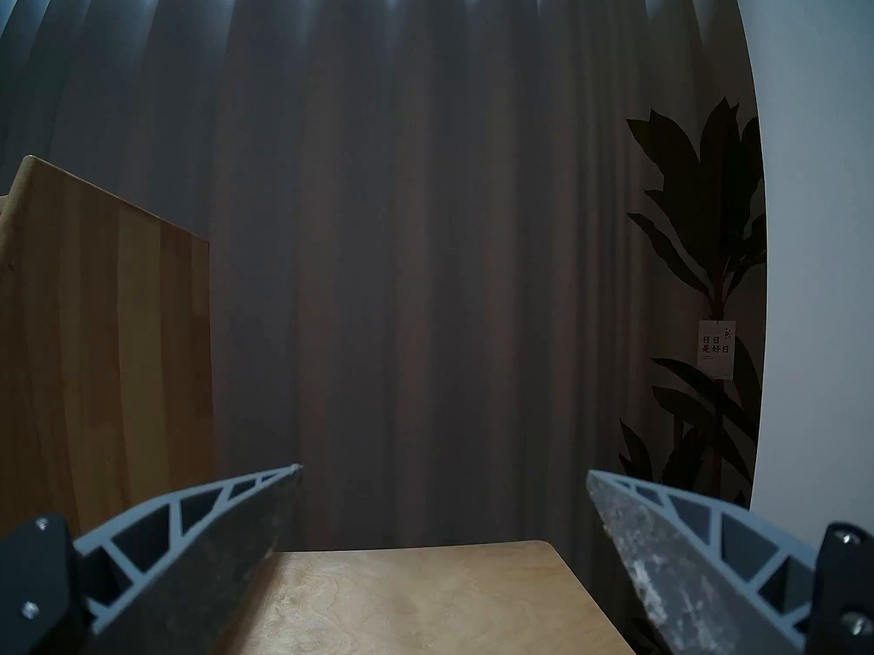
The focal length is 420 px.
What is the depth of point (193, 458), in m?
0.445
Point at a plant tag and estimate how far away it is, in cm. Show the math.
Pixel: (714, 333)
Edge pixels: (714, 379), (717, 321)
Size in the image = sqrt((717 - 714)^2 + (379 - 321)^2) = 58 px
Real size ≈ 12.5 cm
Distance = focal length * real size / size in the image = 420 * 12.5 / 58 = 90.5 cm
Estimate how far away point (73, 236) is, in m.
0.253
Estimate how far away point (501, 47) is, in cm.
103.1
